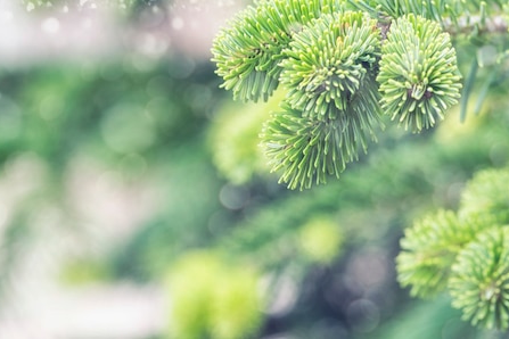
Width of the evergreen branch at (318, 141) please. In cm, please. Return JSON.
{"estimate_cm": 3.6}
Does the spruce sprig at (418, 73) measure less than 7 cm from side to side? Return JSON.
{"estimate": true}
